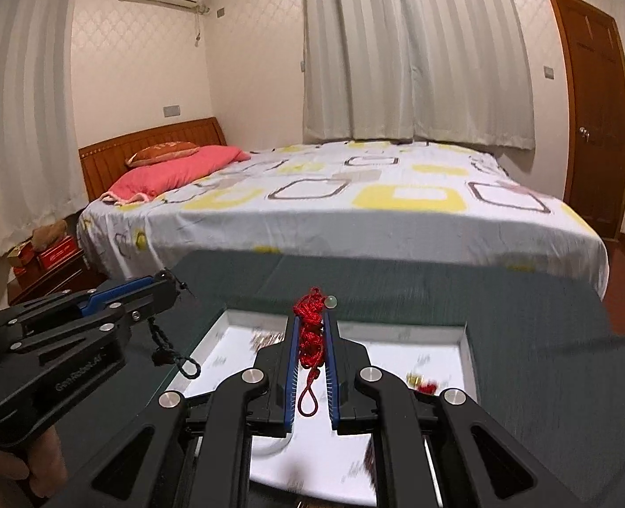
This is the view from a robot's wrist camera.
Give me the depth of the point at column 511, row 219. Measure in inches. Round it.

Somewhere near 17 inches.

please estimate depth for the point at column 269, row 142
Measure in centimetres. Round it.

That's 207 centimetres.

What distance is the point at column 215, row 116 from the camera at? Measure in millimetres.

Around 2100 millimetres.

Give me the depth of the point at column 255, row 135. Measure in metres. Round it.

It's 2.09 metres away.

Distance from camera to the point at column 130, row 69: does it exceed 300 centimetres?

No.

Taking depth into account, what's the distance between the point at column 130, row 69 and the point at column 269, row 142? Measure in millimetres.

I get 1285 millimetres.

